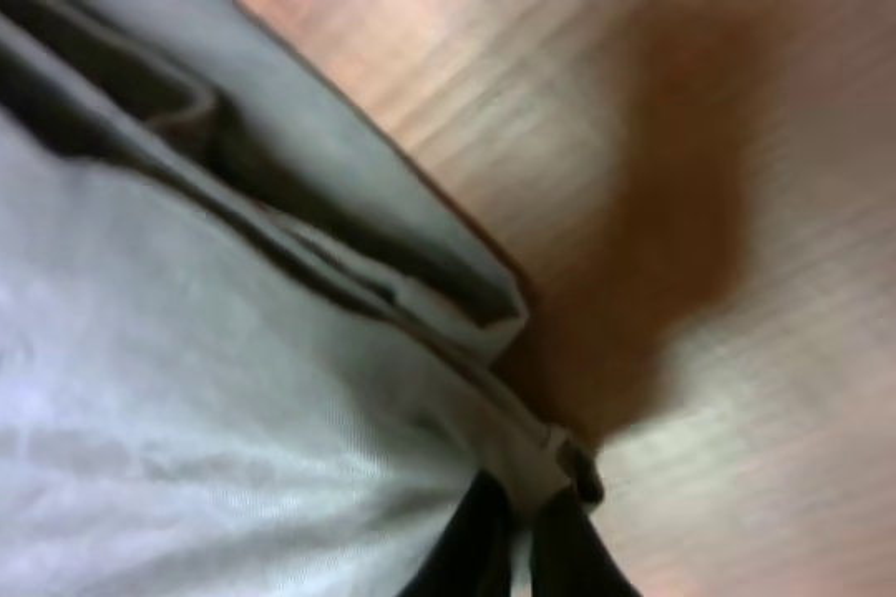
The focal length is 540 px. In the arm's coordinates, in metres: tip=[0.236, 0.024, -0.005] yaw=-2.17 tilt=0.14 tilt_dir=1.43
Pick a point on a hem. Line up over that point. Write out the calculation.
Hem: at (533, 481)
Spot straight below the gripper: (523, 464)
Gap right in the picture ≈ 0.004 m
Gap up in the picture ≈ 0.009 m, after correcting for the viewing angle (in raw pixels, the point is below the landing spot)
Picture right, in the arm's axes = (cos(yaw), sin(yaw)) = (cos(-2.17), sin(-2.17)) = (-0.564, -0.826)
Picture up, in the arm's axes = (-sin(yaw), cos(yaw)) = (0.826, -0.564)
Move = gap right · picture right + gap up · picture up = 0.004 · (-0.564, -0.826) + 0.009 · (0.826, -0.564) = (0.005, -0.008) m
Target = tip + move = (0.236, 0.024) + (0.005, -0.008) = (0.241, 0.016) m
Distance to move = √(0.005² + (-0.008)²) = 0.009 m
Lined up already (within 0.02 m)? 0.009 < 0.02, so yes
